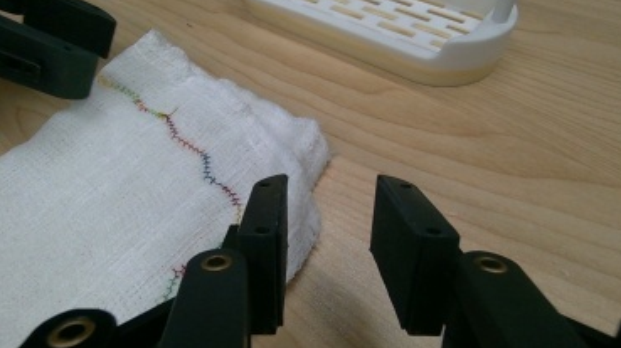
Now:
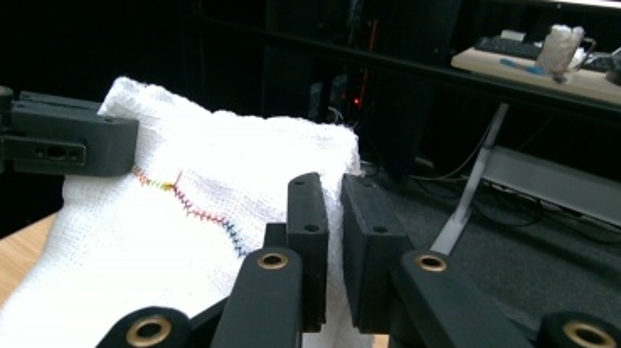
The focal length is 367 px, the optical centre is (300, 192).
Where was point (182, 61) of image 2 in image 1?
out of view
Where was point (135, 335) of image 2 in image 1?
on the gripper
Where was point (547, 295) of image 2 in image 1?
out of view
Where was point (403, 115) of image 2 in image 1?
out of view
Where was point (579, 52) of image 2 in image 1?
out of view
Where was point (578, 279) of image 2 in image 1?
out of view
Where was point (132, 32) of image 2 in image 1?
out of view
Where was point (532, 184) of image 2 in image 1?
out of view
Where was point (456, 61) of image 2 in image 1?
out of view
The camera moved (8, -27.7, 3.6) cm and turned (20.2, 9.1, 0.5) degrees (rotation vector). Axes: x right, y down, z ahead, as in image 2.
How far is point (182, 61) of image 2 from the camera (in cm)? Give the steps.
Same point in image 1: out of view, so can't triangulate
Estimated depth ≈ 129.3 cm
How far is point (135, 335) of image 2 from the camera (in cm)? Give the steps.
Same point in image 1: it moves with the camera, so can't triangulate
Estimated depth ≈ 5.5 cm
